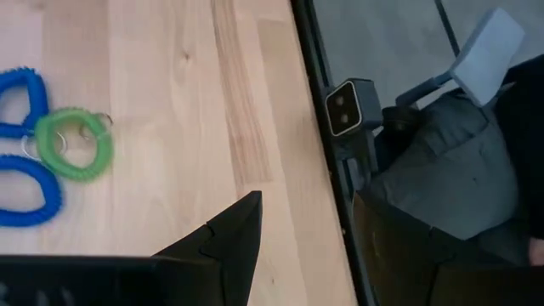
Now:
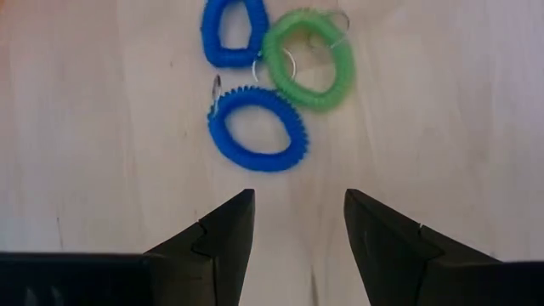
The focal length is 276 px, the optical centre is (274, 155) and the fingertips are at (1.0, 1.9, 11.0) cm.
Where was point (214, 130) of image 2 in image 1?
out of view
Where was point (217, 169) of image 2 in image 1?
out of view
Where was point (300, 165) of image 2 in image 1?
[51, 222]
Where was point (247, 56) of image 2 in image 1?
[21, 131]
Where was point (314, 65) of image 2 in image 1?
[81, 147]
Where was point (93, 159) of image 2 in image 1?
out of view
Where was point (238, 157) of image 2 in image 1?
out of view
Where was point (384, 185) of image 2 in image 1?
[121, 241]
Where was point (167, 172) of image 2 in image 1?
out of view
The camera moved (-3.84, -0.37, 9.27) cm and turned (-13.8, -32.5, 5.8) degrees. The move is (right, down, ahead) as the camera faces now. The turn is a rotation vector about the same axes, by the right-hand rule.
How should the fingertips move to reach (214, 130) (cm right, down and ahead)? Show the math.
In image 1: out of view, so can't triangulate
Estimated depth ≈ 15.3 cm
Right of the camera = (x − centre x) × depth ÷ focal length = (214 − 274) × 15.3 ÷ 276 = -3.3 cm
Down from the camera = (y − centre y) × depth ÷ focal length = (130 − 155) × 15.3 ÷ 276 = -1.4 cm
From the fingertips = (right, down, depth) − fingertips = (-3.3, -1.4, 15.3) − (1.0, 1.9, 11.0) = (-4.3, -3.3, 4.3) cm
If I closed now, would that point be between the fingertips? no
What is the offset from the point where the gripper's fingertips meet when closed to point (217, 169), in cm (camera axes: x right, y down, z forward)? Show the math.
In image 1: out of view, so can't triangulate
Estimated depth ≈ 16.0 cm
Right of the camera = (x − centre x) × depth ÷ focal length = (217 − 274) × 16.0 ÷ 276 = -3.3 cm
Down from the camera = (y − centre y) × depth ÷ focal length = (169 − 155) × 16.0 ÷ 276 = 0.8 cm
From the fingertips = (right, down, depth) − fingertips = (-3.3, 0.8, 16.0) − (1.0, 1.9, 11.0) = (-4.3, -1.1, 5.0) cm
If I closed now, would that point be between the fingertips? no
